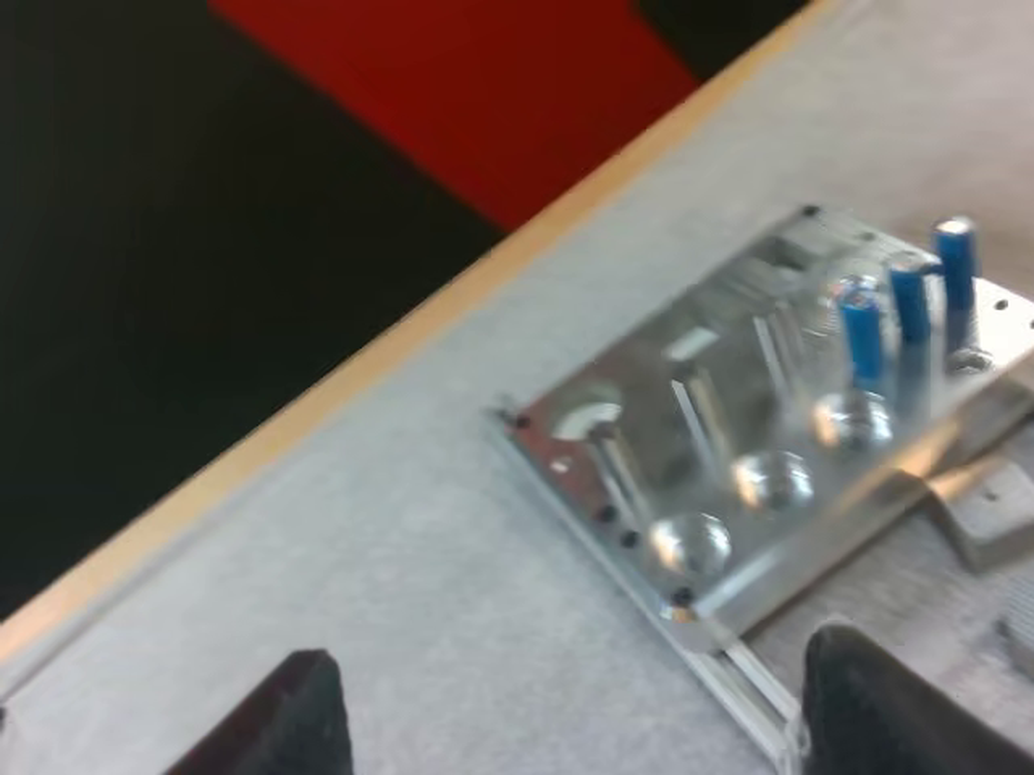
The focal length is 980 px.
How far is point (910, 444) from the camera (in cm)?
47.0
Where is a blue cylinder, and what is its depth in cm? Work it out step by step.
Location: (907, 267)
Opposite edges: (906, 252), (912, 340)
Size in the image = sqrt((912 - 906)^2 + (340 - 252)^2) = 88 px
True size ≈ 4.6 cm
Depth = focal length * true size / size in the image = 980 * 4.6 / 88 = 51.2 cm
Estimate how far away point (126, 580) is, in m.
0.711
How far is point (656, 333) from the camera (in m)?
0.593
